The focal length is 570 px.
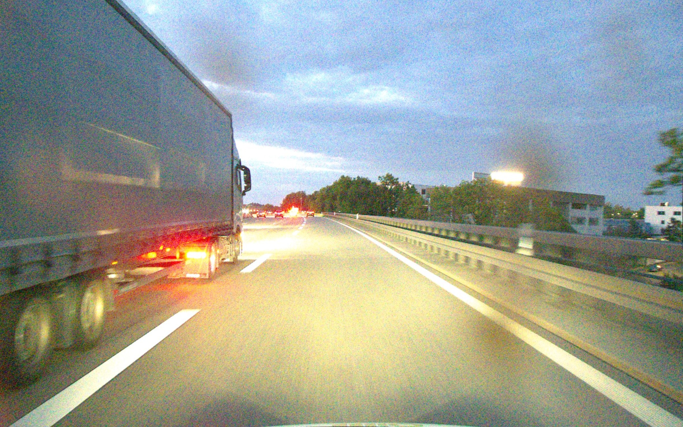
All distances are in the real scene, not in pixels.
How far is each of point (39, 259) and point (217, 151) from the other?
337 inches

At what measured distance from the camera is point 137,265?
9281 millimetres

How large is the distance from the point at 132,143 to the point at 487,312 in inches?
216

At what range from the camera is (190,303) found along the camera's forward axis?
30.4ft

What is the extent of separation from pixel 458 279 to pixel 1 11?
9.94m

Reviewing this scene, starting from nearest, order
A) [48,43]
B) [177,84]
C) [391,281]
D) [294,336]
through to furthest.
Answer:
[48,43] → [294,336] → [177,84] → [391,281]

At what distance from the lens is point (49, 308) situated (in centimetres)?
534

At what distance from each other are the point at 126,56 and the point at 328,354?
4332 millimetres

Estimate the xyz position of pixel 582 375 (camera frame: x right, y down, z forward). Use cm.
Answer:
(214, 143, 523)

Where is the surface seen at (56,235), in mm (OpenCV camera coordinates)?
(-2688, 220, 5303)

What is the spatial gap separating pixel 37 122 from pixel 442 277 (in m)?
9.49

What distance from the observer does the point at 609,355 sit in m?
5.95

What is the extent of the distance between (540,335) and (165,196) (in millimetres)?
5843

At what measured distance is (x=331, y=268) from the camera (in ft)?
48.6

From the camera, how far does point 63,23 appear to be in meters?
5.52

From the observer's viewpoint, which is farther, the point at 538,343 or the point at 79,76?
the point at 538,343

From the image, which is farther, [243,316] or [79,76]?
[243,316]

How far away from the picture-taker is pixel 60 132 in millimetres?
5440

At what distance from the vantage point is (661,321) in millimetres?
7307

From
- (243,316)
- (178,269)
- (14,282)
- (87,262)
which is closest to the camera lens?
(14,282)

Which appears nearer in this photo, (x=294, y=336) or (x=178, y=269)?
(x=294, y=336)

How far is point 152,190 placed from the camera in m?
8.37

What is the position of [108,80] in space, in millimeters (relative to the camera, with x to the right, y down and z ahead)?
(-2767, -1428, 6655)
